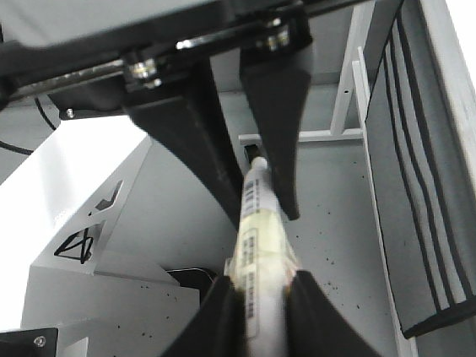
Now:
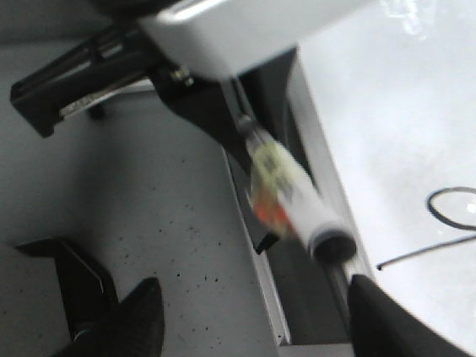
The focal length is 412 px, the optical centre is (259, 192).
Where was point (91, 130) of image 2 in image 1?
hidden
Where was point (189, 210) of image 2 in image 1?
[329, 264]
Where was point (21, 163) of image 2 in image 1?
[187, 196]
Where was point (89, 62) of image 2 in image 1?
moved
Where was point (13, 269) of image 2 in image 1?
[165, 299]
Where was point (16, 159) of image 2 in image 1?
[184, 192]
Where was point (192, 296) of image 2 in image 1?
out of view
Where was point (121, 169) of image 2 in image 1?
hidden
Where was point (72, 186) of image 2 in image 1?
[224, 223]
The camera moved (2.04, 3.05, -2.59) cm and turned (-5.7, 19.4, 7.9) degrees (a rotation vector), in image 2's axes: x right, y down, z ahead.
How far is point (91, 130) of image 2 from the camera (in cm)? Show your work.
Match in image 1: hidden, so can't triangulate
Estimated depth: about 119.5 cm
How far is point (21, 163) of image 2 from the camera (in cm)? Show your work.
Match in image 1: (187, 196)
Lens distortion: small
With the camera's turn undone = (187, 196) rotated by (5.7, -19.4, -7.9) degrees = (26, 174)
Shift in y = 174 - 163 = 11 px
Pixels from centre = 174 - 192 = -18 px
Depth = (focal length * move down - pixels from centre * move ahead) / shift = (412 * 3.05 - (-18) * (-2.59)) / 11 = (1256.6 - 46.62) / 11 = 1209.98 / 11 = 110.0 cm
